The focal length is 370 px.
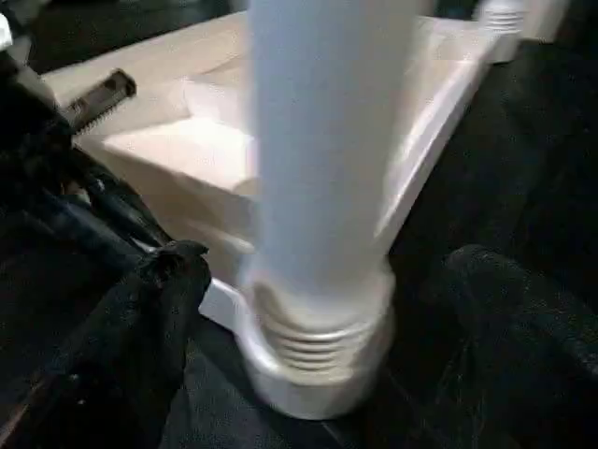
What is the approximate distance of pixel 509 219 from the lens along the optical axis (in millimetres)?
254

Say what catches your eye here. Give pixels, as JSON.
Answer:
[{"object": "corner socket", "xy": [314, 360]}]

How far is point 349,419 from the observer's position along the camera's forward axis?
15.2 cm

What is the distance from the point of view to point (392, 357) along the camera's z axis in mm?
172

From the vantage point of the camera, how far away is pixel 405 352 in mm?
174

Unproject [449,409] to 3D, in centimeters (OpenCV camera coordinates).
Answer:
(6.3, 7.6, 15.4)

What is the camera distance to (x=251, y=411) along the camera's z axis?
0.154 m

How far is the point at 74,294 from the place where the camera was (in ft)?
0.647

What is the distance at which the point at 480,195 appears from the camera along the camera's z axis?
275 mm

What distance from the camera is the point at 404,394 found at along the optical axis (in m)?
0.159

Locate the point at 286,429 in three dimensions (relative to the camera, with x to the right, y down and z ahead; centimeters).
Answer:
(-0.5, 8.2, 14.9)
